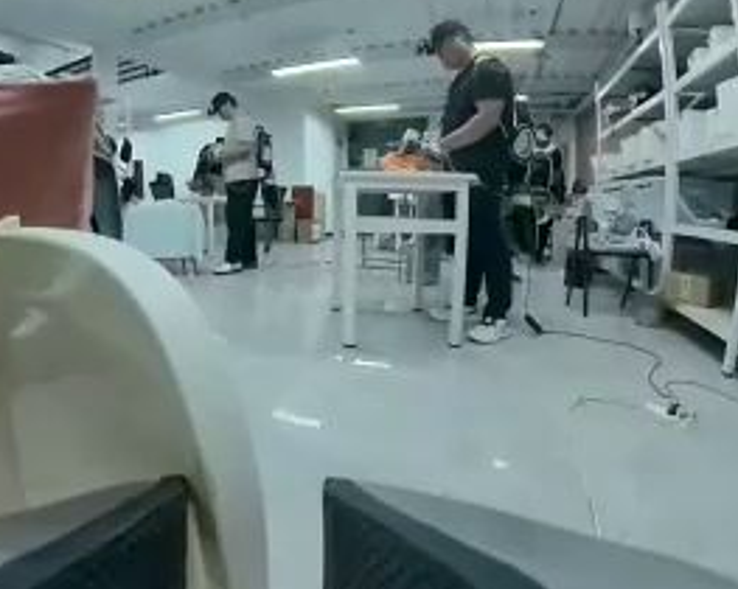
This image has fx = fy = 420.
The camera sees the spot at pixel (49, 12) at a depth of 3.19 m.
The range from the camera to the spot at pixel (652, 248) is 2.64 m.
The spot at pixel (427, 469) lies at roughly 1.07 m from the camera.
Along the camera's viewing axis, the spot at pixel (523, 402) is 1.50 m out.
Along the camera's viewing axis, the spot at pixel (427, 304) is 2.89 m out.
